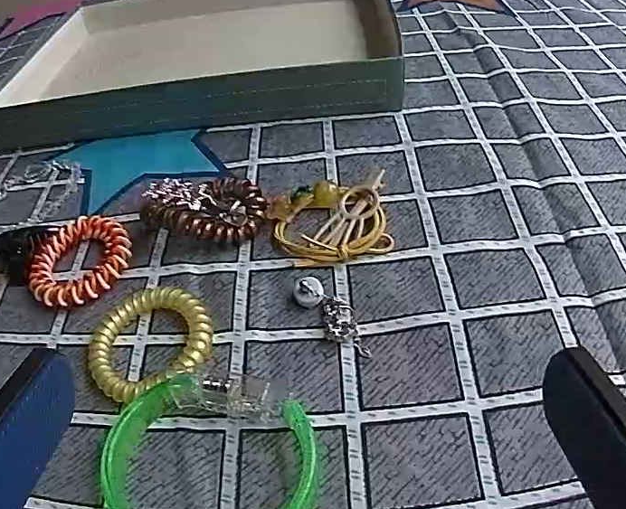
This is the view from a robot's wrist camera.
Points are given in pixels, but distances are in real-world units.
What distance is there between point <486, 352> and point <355, 268>?
Answer: 0.070 metres
By what amount is point <27, 95> deeper than point <522, 431>?
Answer: 0.212 metres
I need to know which is nearer the camera, point <355, 268> or point <374, 485>.
Answer: point <374, 485>
Estimate the real-world distance between point <374, 485> and point <503, 44>.
Answer: 0.340 metres
How far off is point <396, 487> from whoever took this picture?
Answer: 0.173 metres
How far off is point <503, 44> from whoever took this picture?
Answer: 0.386 metres
So how far away from us is point <486, 352> in this picture?
Answer: 0.205 metres
Give the 3D distance separating point <396, 487> and point <522, 431>.
Answer: 0.048 metres
